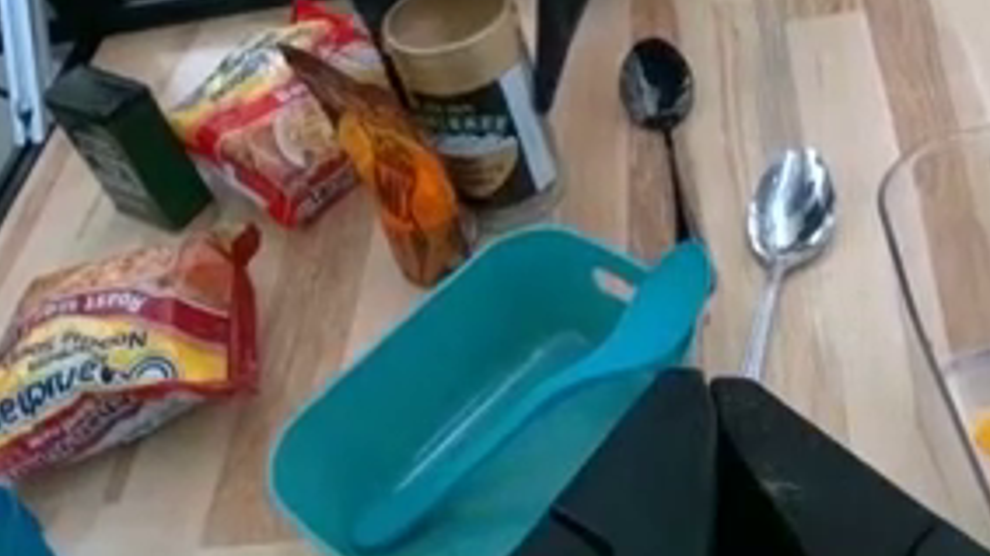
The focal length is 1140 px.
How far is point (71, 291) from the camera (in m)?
0.51
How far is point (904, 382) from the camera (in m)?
0.45
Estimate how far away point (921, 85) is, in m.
0.57
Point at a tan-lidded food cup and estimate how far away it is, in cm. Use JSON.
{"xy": [453, 43], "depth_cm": 52.8}
